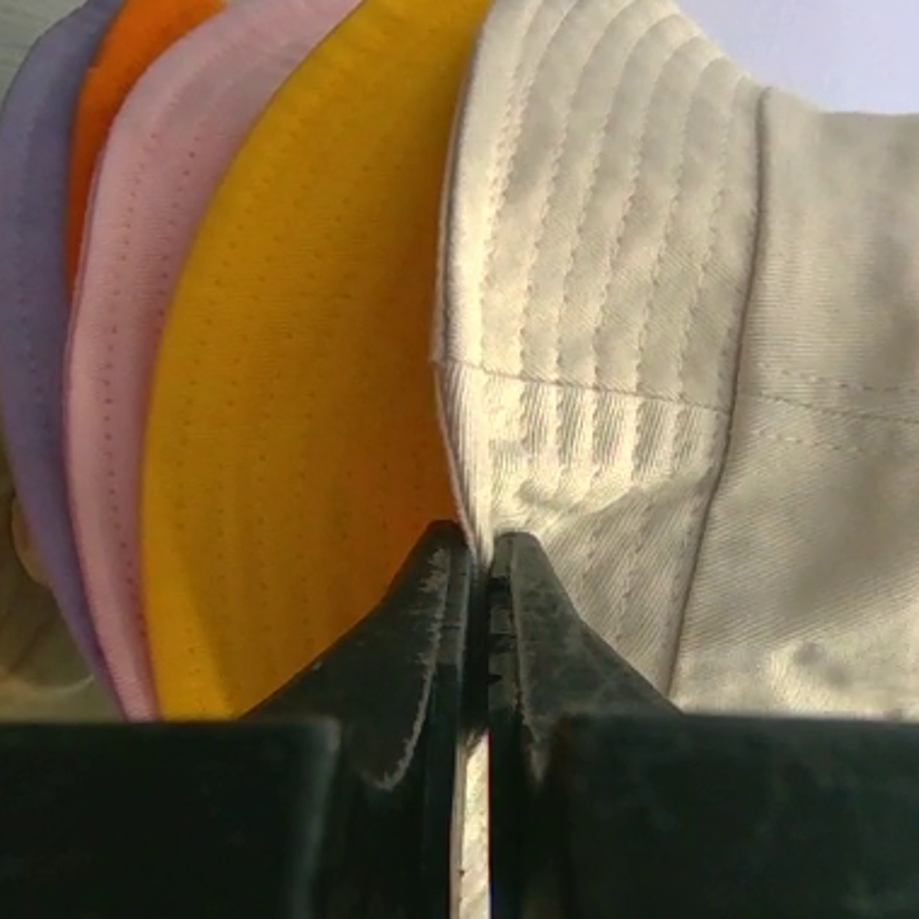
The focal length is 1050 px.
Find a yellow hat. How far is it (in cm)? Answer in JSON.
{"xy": [296, 467], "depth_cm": 15.6}
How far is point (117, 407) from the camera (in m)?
0.163
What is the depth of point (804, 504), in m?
0.184
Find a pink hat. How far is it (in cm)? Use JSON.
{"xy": [197, 100], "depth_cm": 17.2}
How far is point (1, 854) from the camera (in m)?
0.032
